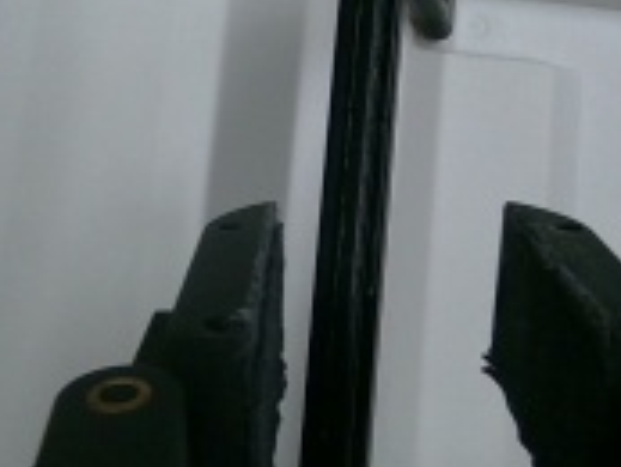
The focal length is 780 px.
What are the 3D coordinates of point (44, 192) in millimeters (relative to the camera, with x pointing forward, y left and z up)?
(143, 48, 8)

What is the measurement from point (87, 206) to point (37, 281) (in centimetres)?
1.6

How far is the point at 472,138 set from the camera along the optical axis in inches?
5.87

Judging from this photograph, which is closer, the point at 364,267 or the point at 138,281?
the point at 364,267

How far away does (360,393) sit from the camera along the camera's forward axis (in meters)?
0.08

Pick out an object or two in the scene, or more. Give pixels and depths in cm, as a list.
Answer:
- raised handle (353, 231): 10.1 cm

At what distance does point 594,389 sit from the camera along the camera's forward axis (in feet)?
0.25

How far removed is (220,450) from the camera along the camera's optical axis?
7.7cm

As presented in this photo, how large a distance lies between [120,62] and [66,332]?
0.05 metres

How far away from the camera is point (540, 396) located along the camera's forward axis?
0.292 feet

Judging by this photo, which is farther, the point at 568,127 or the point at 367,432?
the point at 568,127

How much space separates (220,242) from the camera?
9.4 cm

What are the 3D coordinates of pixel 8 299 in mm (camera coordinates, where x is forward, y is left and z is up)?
(140, 54, -12)

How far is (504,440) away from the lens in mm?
142

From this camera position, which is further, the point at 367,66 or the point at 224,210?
the point at 224,210

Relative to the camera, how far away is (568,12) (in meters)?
0.16

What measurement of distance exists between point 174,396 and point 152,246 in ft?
0.25
